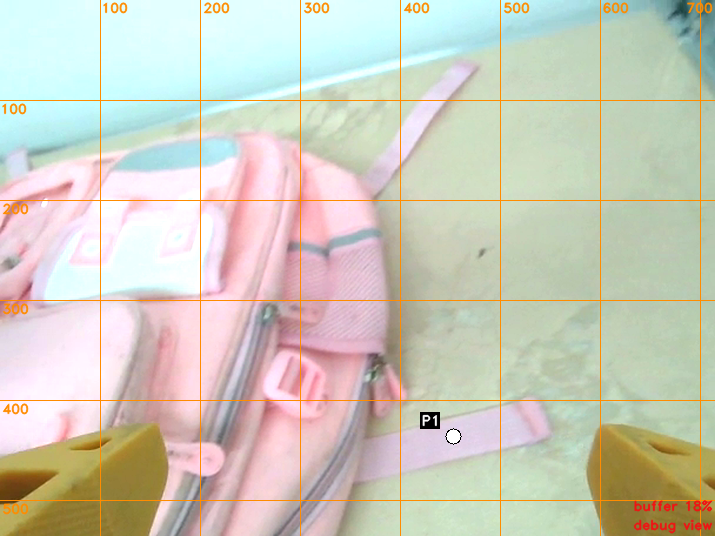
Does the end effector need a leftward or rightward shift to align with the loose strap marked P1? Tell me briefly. right
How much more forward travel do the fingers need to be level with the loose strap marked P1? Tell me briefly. I'd say 0.152 m.
